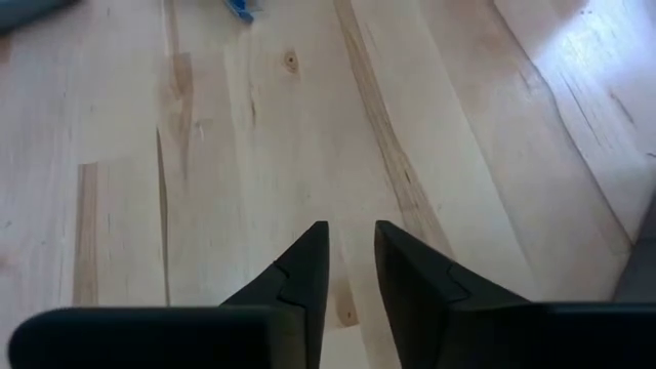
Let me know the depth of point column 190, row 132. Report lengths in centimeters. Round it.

19 cm

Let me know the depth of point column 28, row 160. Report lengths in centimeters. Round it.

18 cm

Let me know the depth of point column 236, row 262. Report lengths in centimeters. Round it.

16 cm

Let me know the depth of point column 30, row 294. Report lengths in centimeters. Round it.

16 cm

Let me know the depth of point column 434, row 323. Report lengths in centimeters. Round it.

6 cm

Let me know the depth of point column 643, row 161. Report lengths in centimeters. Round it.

18 cm

